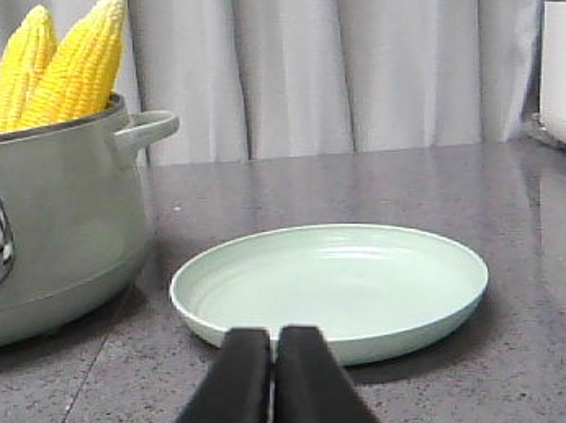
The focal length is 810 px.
end effector lateral offset to the cream plate at (x=385, y=289): right by 8 cm
the cream plate at (x=385, y=289) distance along gripper axis: 37 cm
